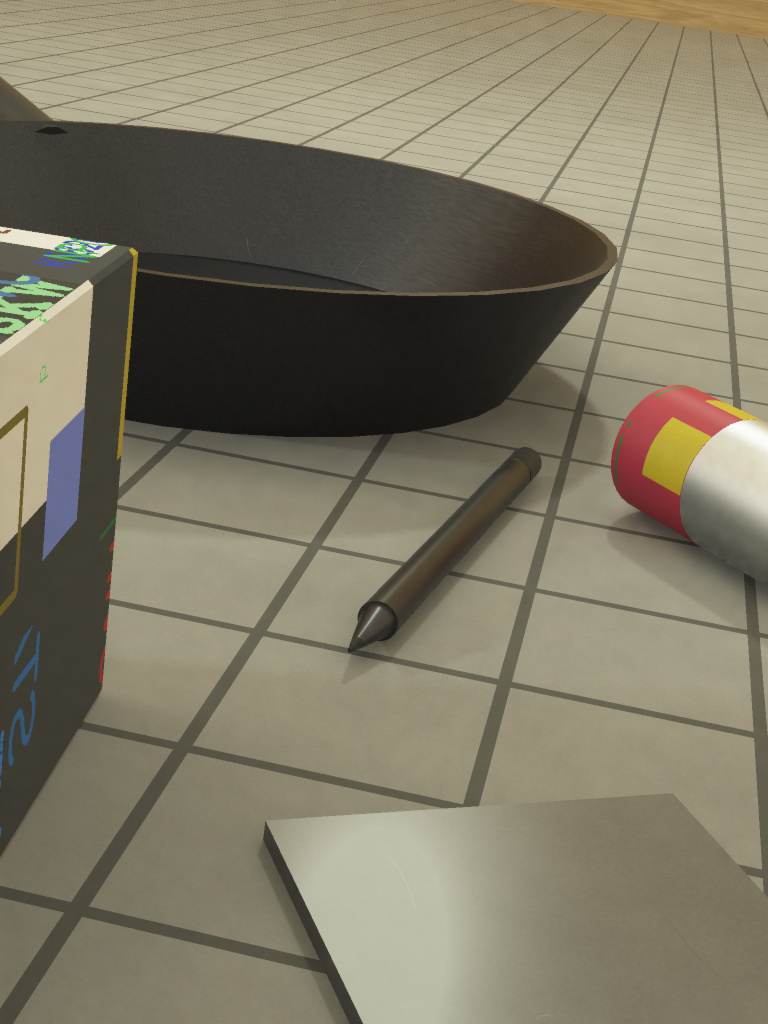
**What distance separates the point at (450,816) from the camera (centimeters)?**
~24.8 centimeters.

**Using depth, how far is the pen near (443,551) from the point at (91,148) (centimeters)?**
~30.1 centimeters.

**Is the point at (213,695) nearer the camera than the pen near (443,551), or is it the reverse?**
The point at (213,695).

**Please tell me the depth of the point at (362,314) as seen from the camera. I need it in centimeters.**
~39.2 centimeters.

